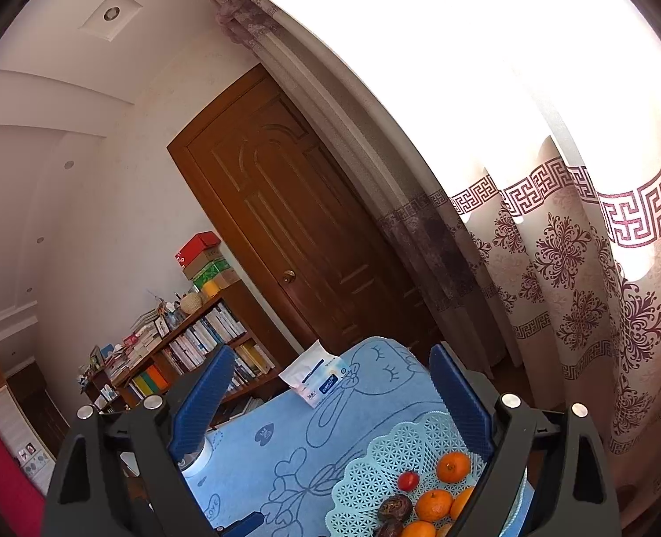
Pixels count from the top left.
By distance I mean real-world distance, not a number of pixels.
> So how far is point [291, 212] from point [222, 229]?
16.9 inches
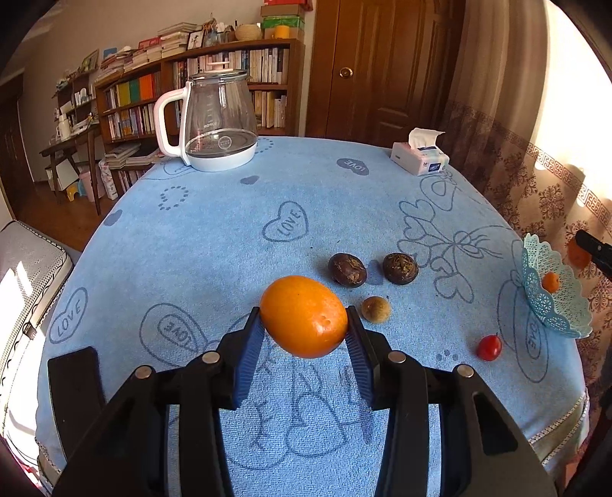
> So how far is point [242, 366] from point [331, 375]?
4.8 inches
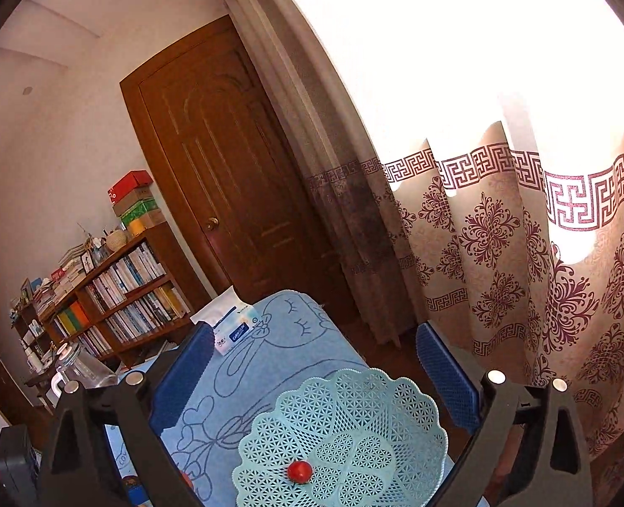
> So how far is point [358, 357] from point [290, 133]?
35.5 inches
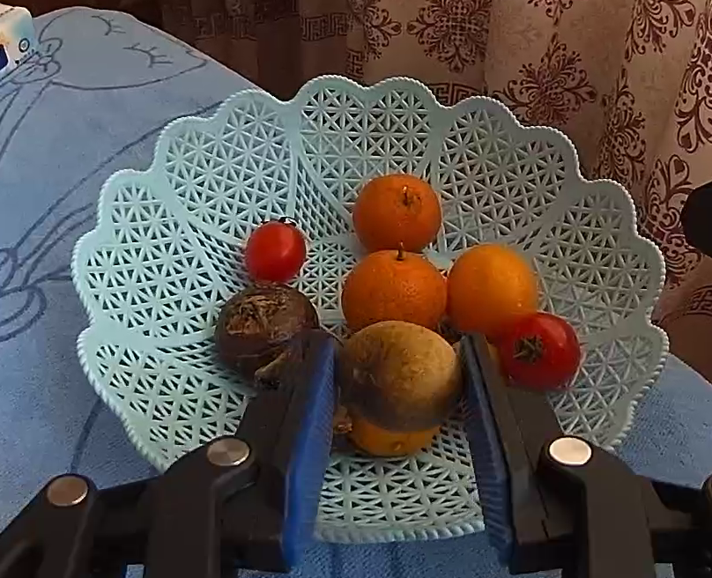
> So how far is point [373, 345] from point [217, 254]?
5.5 inches
